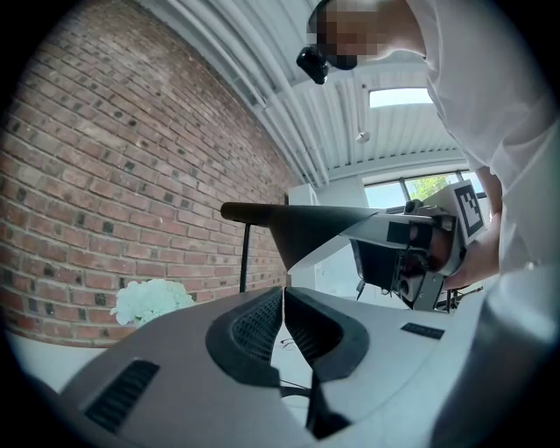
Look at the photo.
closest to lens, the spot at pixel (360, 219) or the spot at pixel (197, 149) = The spot at pixel (360, 219).
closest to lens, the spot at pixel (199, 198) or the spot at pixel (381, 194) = The spot at pixel (199, 198).
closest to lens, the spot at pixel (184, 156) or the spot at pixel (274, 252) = The spot at pixel (184, 156).
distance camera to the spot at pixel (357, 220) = 123 mm.
